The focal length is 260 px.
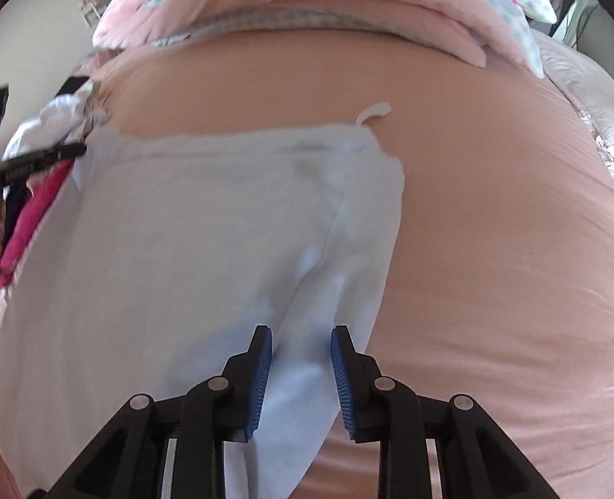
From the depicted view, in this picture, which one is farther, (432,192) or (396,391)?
(432,192)

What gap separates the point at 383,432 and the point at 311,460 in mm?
66

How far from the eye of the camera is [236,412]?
2.46 inches

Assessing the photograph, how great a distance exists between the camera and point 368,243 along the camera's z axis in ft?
0.453

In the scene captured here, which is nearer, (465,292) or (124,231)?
(465,292)

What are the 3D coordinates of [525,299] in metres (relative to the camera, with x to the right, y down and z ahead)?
(0.136, 0.029, 0.121)

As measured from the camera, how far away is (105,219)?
18.3cm

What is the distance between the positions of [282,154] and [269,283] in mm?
95

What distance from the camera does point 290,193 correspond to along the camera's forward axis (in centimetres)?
16.3

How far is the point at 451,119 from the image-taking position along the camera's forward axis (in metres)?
0.197

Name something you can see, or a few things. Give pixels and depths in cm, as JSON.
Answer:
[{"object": "bed", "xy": [496, 224], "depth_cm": 14.6}, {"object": "garment", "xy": [184, 241], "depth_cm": 16.1}]

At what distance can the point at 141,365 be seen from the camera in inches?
5.08

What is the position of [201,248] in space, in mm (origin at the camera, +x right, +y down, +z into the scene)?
(-66, -1, 157)

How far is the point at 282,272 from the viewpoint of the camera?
13.9cm

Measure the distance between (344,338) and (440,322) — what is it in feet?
0.206

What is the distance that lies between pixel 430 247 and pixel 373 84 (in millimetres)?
193

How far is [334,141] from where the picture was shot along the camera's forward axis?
0.178m

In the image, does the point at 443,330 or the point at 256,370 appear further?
the point at 443,330
